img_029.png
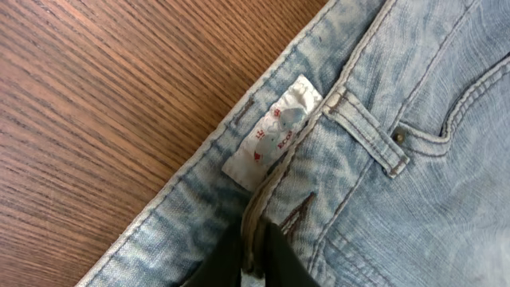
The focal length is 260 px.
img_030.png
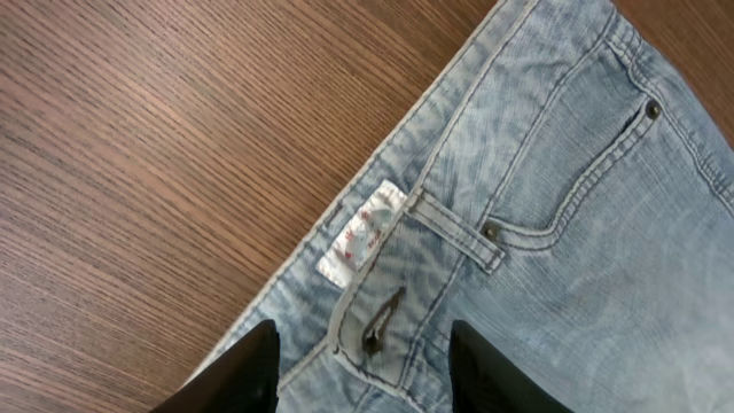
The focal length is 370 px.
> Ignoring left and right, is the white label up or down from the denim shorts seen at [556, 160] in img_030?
down
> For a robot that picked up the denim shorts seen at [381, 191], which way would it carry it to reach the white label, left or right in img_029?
left
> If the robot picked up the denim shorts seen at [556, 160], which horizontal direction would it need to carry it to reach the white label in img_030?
left
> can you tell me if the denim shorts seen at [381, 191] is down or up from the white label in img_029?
down
